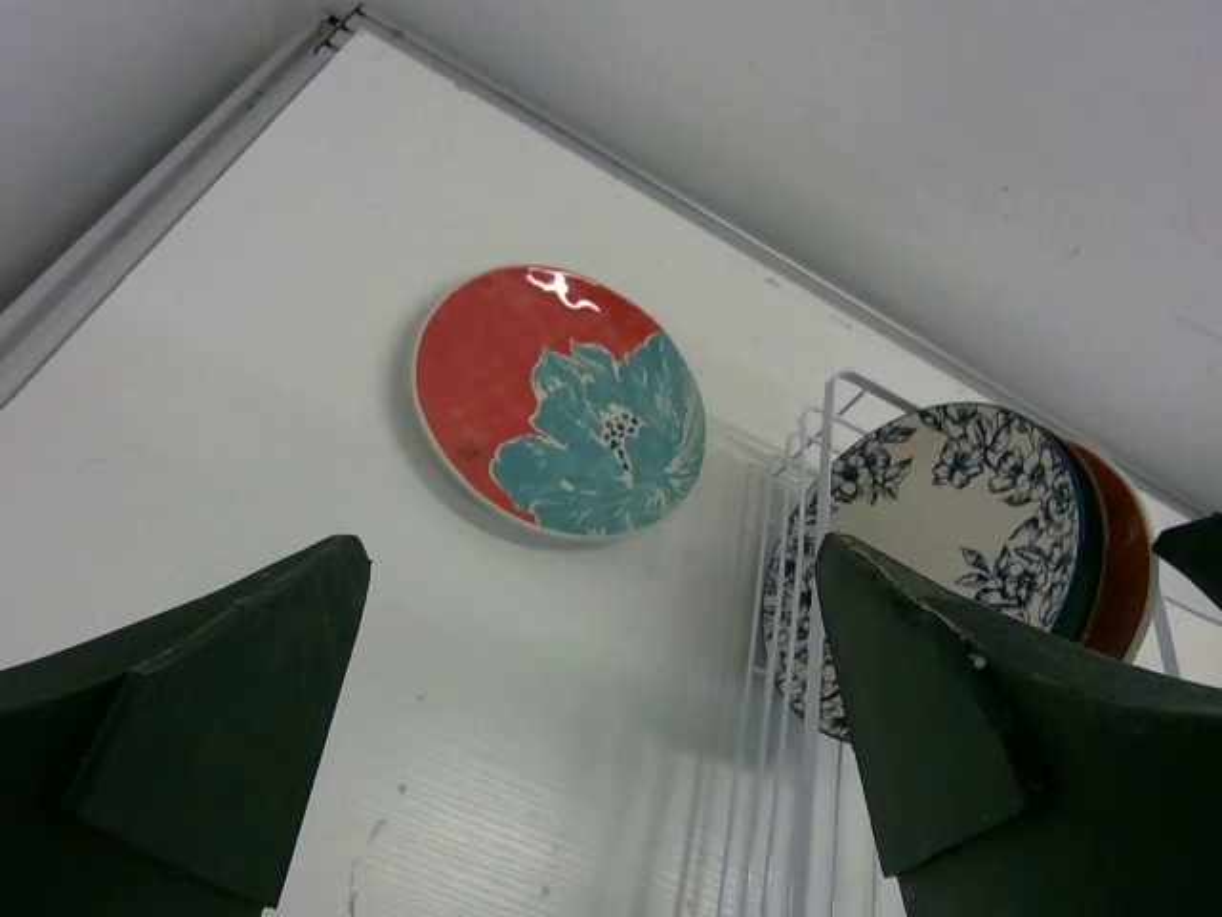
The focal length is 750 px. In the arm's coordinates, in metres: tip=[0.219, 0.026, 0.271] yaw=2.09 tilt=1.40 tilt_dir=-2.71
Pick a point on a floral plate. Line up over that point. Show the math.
Floral plate: at (936, 518)
Going straight down, the gripper lands at: (368, 747)
Error right in the image ≈ 0.281 m
Error up in the image ≈ 0.124 m
Image right, in the arm's axes = (cos(yaw), sin(yaw)) = (cos(2.09), sin(2.09)) = (-0.496, 0.868)
Image up, in the arm's axes = (-sin(yaw), cos(yaw)) = (-0.868, -0.496)
Move = error right · image right + error up · image up = 0.281 · (-0.496, 0.868) + 0.124 · (-0.868, -0.496) = (-0.247, 0.182) m
Goal = tip + move = (0.219, 0.026) + (-0.247, 0.182) = (-0.028, 0.208) m
Distance to move = √((-0.247)² + 0.182²) = 0.307 m
Lined up already (within 0.02 m)? 0.307 ≥ 0.02, so no
